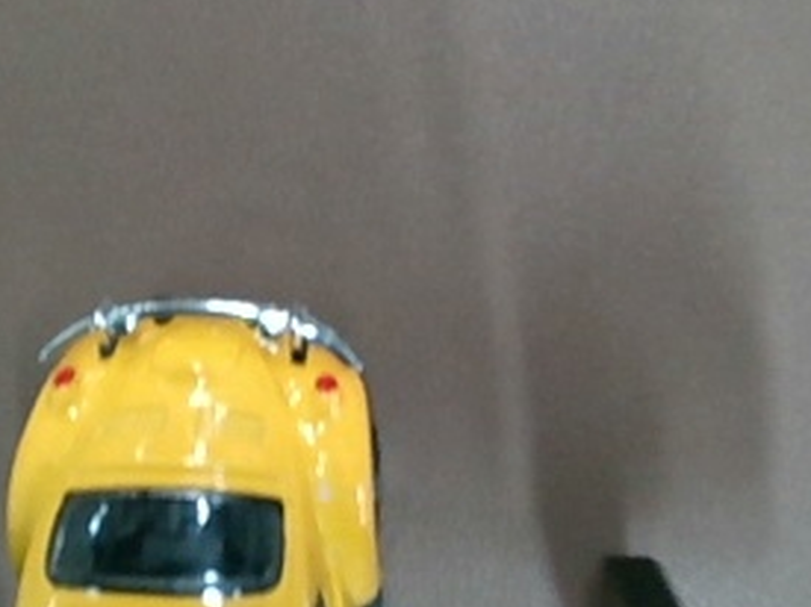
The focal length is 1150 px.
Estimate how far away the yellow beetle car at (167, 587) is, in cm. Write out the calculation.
True size ≈ 4.1 cm
Endpoints: (19, 587), (378, 587)
Size in pixels = 378 - 19 = 359 px
Depth = focal length * true size / size in pixels = 1150 * 4.1 / 359 = 13.1 cm
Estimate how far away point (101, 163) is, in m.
0.15
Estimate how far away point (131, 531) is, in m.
0.12
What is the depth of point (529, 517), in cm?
15.5
